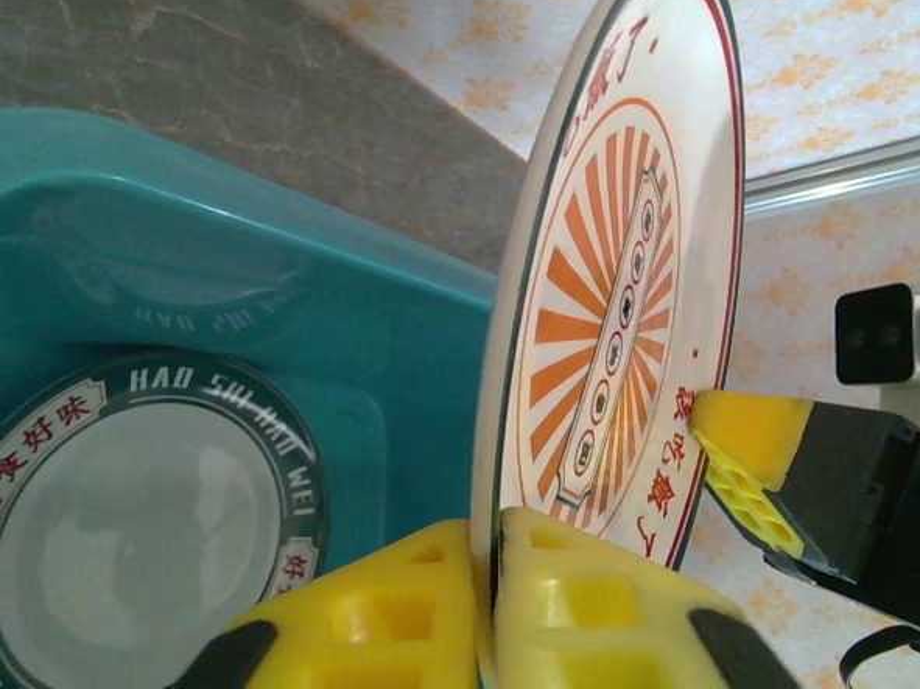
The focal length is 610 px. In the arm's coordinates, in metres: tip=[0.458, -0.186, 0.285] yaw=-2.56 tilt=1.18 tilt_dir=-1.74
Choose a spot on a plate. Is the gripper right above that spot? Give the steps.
Plate: pixel (623, 254)
Spot straight below the gripper: left of the picture
Error right in the picture ~ 0.052 m
Error up in the picture ~ 0.064 m
Picture right, in the arm's axes = (cos(yaw), sin(yaw)) = (cos(-2.56), sin(-2.56)) = (-0.836, -0.549)
Picture up, in the arm's axes = (-sin(yaw), cos(yaw)) = (0.549, -0.836)
Move = error right * picture right + error up * picture up = 0.052 * (-0.836, -0.549) + 0.064 * (0.549, -0.836) = (-0.008, -0.082) m
Target = tip + move = (0.458, -0.186) + (-0.008, -0.082) = (0.450, -0.268) m
Distance to move = sqrt((-0.008)**2 + (-0.082)**2) = 0.082 m
Lined up (within 0.02 m)? 0.082 >= 0.02, so no
